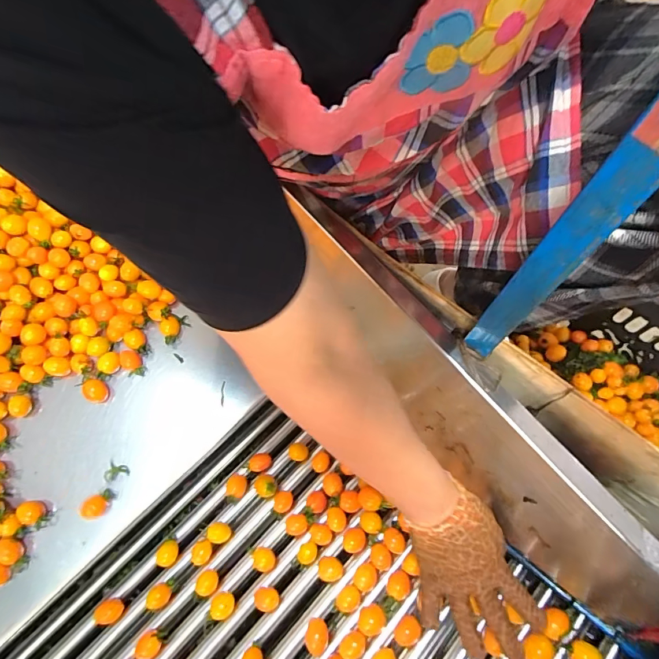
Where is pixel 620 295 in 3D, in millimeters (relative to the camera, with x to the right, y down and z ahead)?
(230, -27, 323)

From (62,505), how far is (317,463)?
309 mm

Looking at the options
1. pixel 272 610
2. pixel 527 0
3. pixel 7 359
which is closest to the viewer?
pixel 527 0

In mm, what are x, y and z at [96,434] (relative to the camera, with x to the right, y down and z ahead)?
(-297, 134, 522)

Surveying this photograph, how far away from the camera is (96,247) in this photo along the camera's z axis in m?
0.550

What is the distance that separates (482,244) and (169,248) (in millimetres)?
336

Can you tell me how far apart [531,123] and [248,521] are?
0.518 m

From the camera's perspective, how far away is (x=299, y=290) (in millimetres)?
206

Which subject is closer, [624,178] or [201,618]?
[624,178]

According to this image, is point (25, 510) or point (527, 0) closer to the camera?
point (527, 0)

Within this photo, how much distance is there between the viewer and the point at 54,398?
526mm

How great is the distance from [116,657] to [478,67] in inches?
24.91

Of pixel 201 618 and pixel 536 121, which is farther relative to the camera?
pixel 201 618

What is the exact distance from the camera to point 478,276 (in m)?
0.452

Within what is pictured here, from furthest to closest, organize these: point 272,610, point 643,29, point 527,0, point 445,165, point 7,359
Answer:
point 7,359 → point 272,610 → point 445,165 → point 643,29 → point 527,0

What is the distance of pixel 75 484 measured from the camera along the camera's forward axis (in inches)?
19.65

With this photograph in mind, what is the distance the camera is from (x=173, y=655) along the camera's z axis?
1.452 ft

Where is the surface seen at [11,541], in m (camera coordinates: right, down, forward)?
(-0.356, 0.238, 0.457)

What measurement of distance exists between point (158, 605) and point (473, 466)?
1.271ft

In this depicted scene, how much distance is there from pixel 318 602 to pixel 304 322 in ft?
1.247

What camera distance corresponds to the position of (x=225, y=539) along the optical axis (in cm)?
50.4

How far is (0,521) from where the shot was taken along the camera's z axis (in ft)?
1.480

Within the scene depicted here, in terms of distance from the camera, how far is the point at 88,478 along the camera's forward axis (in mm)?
506
